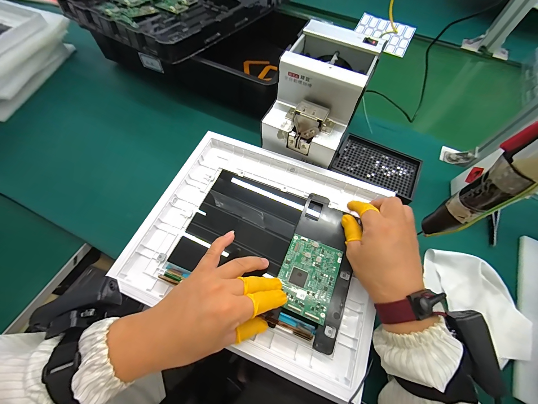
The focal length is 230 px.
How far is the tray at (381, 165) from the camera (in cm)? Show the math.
Edges: (339, 148), (416, 184)
Actual size ≈ 14.9 cm
Apparent size = √((416 − 339)² + (184 − 148)²) = 85 px
Distance from the camera = focal length × actual size ÷ apparent size = 230 × 14.9 ÷ 85 = 40.3 cm
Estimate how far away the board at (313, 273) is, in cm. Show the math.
Edges: (322, 243), (295, 313)
Actual size ≈ 9.7 cm
Apparent size = √((322 − 295)² + (313 − 243)²) = 75 px
Distance from the camera = focal length × actual size ÷ apparent size = 230 × 9.7 ÷ 75 = 29.7 cm
